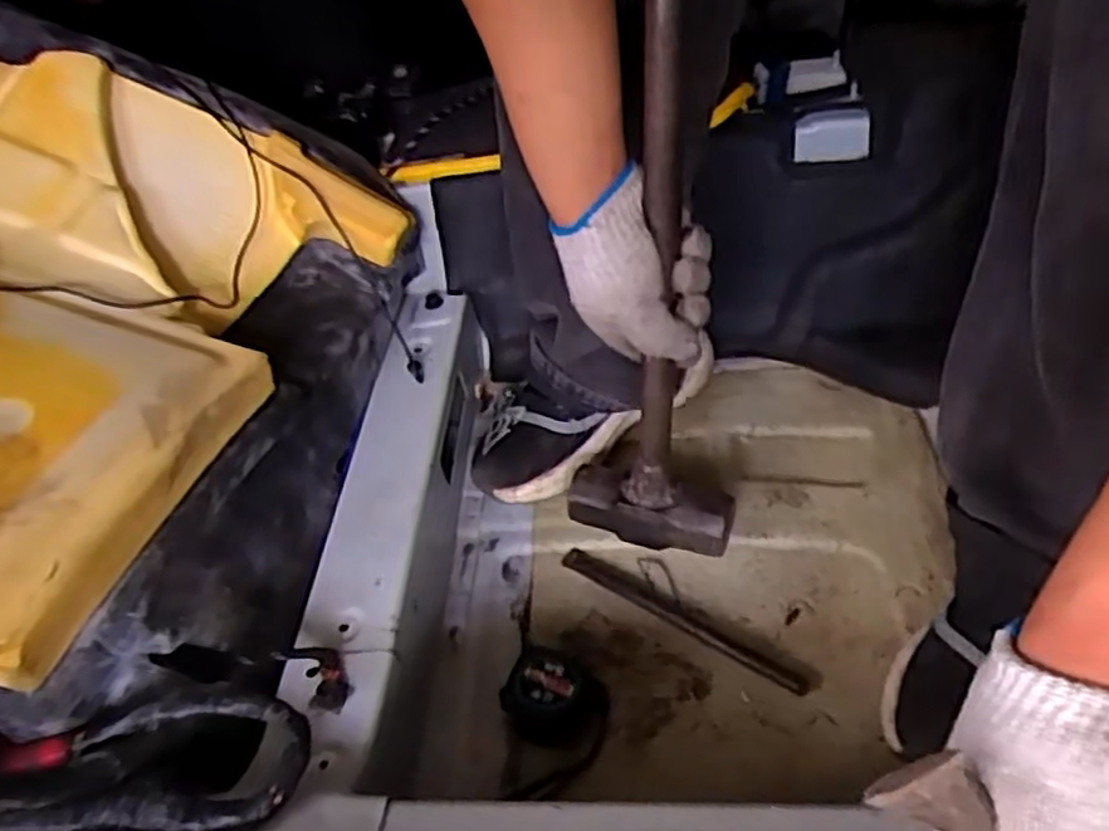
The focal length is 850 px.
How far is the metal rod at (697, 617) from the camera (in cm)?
68.1
